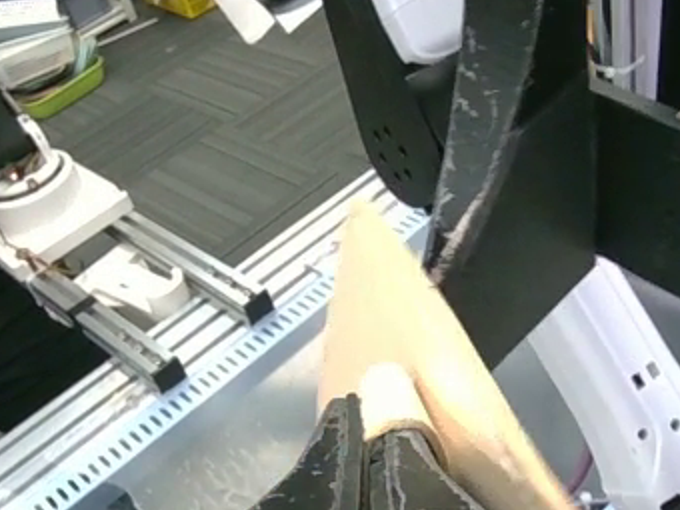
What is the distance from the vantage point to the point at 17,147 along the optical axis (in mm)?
958

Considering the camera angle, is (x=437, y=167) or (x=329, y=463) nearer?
(x=329, y=463)

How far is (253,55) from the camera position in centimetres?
321.1

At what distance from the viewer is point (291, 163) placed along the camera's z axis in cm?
258.9

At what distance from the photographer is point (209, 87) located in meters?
3.109

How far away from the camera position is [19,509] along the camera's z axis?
722mm

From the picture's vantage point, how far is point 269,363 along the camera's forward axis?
0.787 m

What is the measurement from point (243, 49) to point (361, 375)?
3.229 meters

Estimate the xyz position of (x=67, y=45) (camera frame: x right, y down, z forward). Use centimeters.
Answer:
(-98.7, -75.8, 324.6)

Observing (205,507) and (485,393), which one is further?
(205,507)

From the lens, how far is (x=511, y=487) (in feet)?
0.377

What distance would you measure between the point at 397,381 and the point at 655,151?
79 mm

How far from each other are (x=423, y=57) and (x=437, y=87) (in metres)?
0.018

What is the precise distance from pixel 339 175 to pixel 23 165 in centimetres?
155.7

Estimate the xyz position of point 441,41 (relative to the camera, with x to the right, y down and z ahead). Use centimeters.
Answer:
(4.6, -9.5, 39.2)

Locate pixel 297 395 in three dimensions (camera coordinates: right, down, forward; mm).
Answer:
(-36, 122, 748)

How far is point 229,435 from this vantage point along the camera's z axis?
0.730 metres

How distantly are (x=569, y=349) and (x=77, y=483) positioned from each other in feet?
1.569

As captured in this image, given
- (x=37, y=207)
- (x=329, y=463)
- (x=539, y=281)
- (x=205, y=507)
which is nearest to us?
(x=329, y=463)

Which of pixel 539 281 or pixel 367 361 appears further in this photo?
pixel 539 281

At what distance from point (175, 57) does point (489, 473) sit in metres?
3.408

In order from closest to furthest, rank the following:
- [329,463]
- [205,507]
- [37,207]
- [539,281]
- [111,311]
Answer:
1. [329,463]
2. [539,281]
3. [205,507]
4. [111,311]
5. [37,207]

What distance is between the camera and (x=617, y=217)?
0.650 feet
